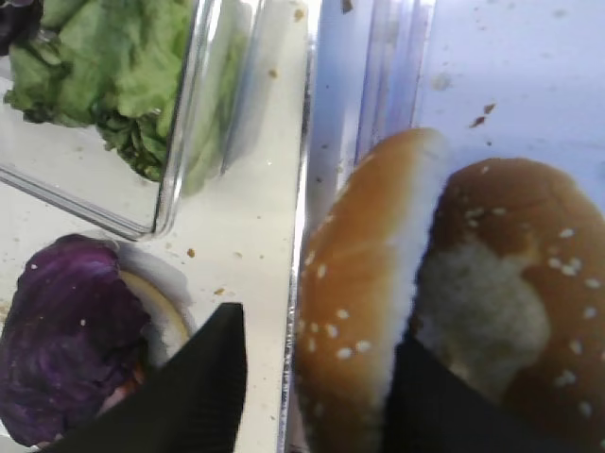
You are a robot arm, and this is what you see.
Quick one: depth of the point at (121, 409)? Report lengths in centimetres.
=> 7.3
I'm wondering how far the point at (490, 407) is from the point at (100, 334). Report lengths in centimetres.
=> 16.0
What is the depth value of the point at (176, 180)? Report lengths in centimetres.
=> 13.7
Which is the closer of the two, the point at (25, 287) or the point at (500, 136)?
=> point at (500, 136)
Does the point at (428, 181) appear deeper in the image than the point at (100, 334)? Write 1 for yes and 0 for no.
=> 0
